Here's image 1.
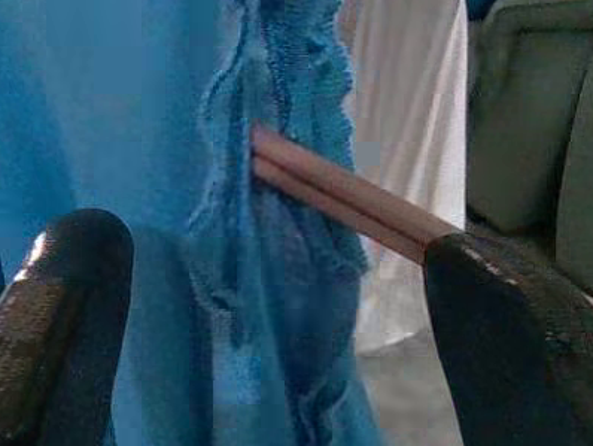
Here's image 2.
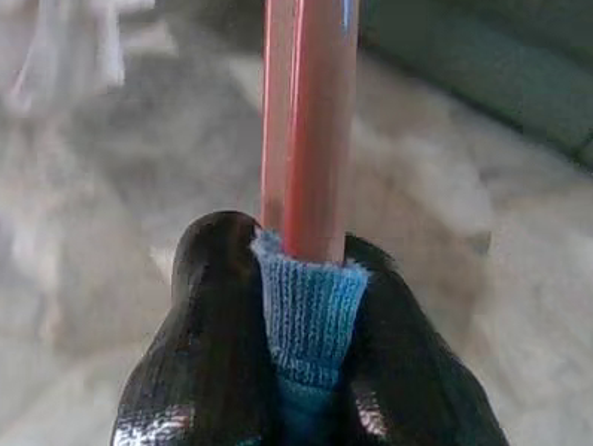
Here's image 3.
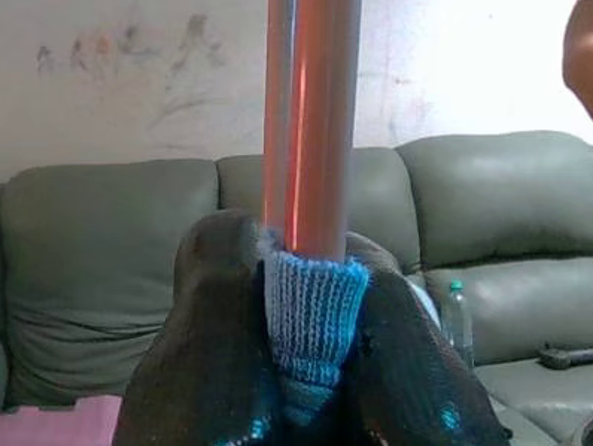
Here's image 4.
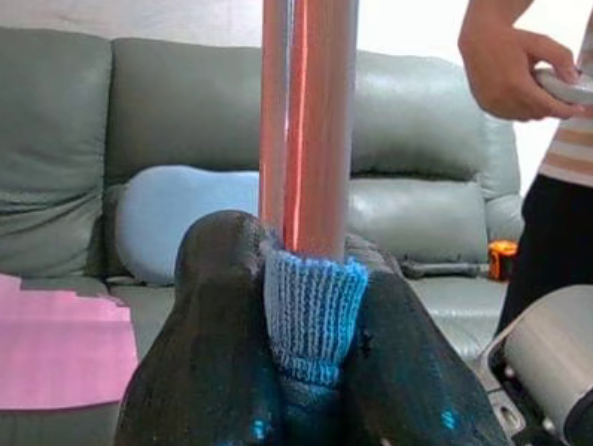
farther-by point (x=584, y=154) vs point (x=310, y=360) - 76.2 centimeters
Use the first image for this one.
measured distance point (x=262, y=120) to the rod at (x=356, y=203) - 2.2 centimeters
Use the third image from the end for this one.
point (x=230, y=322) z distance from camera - 6.2 centimeters
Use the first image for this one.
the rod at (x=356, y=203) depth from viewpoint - 10.4 centimeters
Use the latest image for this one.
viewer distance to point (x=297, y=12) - 6.7 centimeters
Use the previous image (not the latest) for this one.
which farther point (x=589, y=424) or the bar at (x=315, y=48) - Point (x=589, y=424)
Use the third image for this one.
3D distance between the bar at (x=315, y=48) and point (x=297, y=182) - 1.5 centimeters
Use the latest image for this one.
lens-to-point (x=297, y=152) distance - 6.9 centimeters
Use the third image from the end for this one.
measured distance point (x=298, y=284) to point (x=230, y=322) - 0.9 centimeters
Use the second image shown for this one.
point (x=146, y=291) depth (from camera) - 84.7 centimeters
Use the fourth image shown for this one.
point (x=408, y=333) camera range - 6.8 centimeters
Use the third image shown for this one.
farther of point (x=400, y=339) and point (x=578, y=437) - Point (x=578, y=437)
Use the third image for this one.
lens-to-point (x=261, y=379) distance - 6.1 centimeters
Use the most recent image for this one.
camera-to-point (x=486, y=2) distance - 78.9 centimeters
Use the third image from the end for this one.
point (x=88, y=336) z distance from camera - 79.7 centimeters
